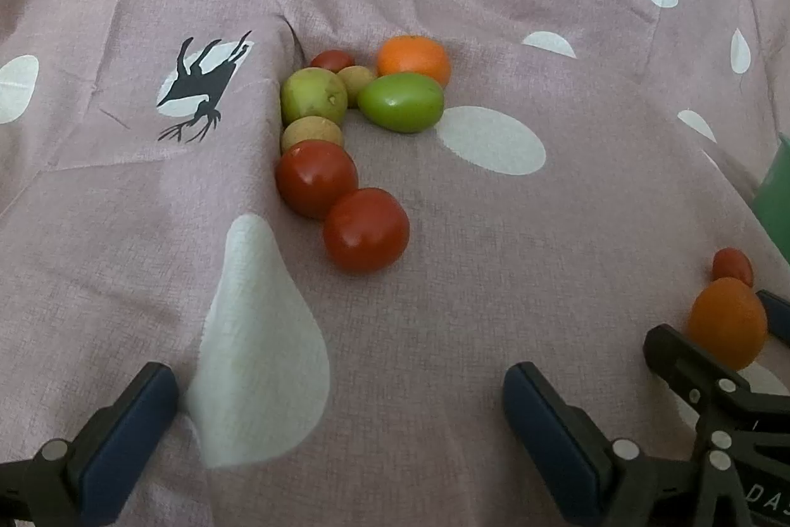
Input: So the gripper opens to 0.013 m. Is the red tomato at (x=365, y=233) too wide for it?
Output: Yes.
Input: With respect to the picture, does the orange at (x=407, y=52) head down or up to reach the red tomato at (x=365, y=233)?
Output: Down.
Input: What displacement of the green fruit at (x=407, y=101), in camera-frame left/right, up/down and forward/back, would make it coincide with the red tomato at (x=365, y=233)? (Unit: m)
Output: Left 0.025 m, down 0.070 m, back 0.059 m.
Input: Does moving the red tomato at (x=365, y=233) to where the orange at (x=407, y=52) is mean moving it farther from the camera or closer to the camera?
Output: Farther.
